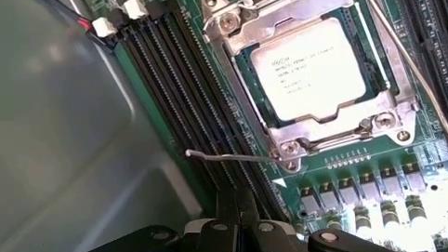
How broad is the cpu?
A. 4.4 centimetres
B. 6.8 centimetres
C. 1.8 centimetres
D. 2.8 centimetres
A.
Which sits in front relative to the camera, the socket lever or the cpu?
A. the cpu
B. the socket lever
A.
